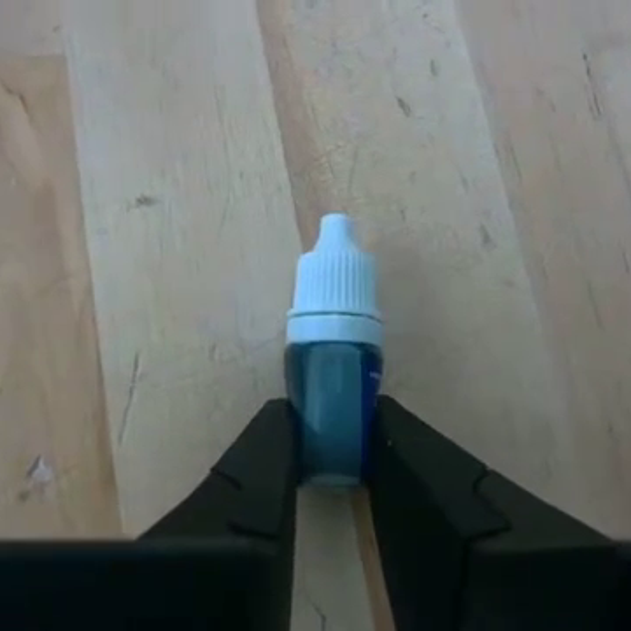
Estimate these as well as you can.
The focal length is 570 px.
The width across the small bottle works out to 1.6 cm.
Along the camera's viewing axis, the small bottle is 9.4 cm out.
